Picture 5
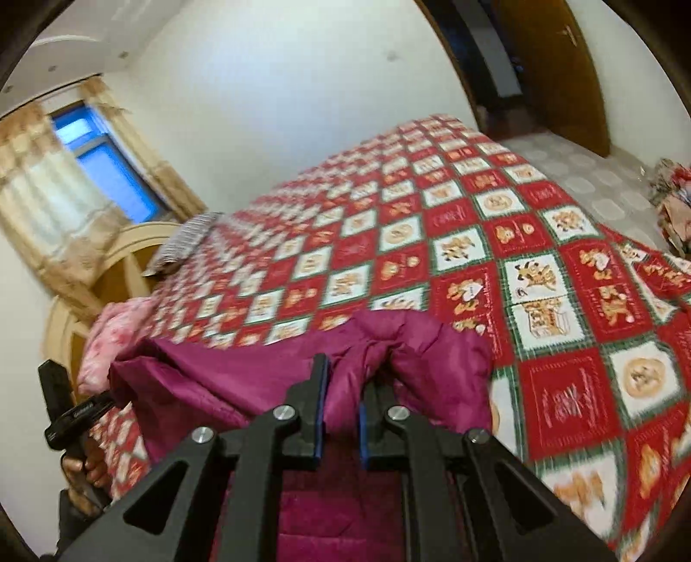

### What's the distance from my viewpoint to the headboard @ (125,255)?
~1.34 meters

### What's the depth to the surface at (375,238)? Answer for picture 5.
~0.50 meters

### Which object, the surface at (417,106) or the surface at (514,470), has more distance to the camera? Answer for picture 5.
The surface at (417,106)

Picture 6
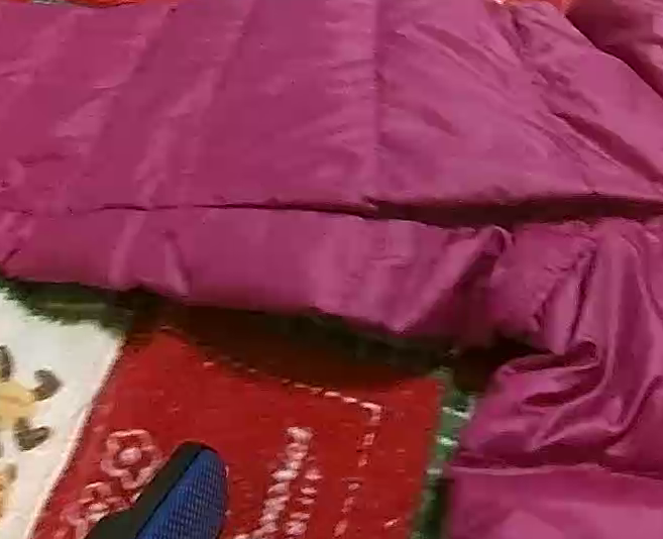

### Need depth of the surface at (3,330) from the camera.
~0.15 meters

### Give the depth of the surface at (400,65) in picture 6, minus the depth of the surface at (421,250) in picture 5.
-0.24 meters

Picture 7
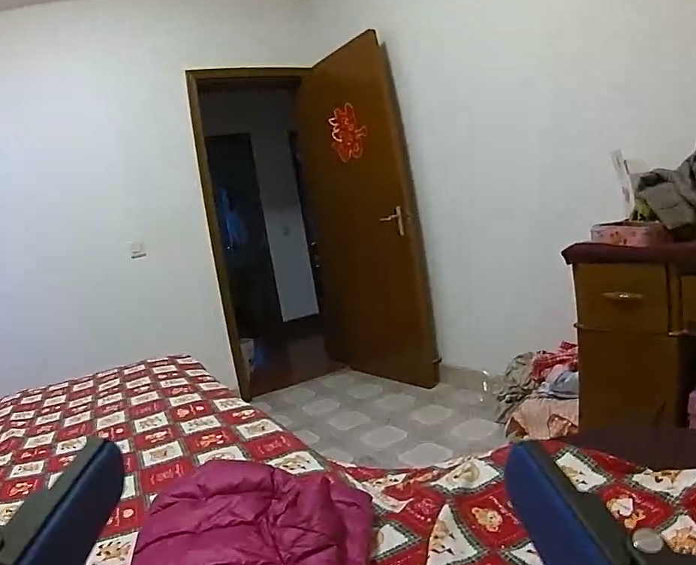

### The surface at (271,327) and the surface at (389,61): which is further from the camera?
The surface at (271,327)

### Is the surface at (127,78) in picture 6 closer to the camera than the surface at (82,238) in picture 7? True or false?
True

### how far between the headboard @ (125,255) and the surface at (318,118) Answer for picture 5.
~1.74 meters

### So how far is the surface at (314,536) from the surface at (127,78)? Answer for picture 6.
~0.16 meters

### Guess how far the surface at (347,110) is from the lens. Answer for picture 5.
~1.70 meters

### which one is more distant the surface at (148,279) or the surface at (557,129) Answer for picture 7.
The surface at (148,279)

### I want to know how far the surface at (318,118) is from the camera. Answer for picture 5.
~1.76 meters

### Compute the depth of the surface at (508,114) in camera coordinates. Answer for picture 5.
~2.17 meters

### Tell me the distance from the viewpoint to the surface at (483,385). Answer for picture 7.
~2.22 meters

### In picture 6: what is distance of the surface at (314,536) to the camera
~0.11 meters

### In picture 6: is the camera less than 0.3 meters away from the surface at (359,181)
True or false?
True

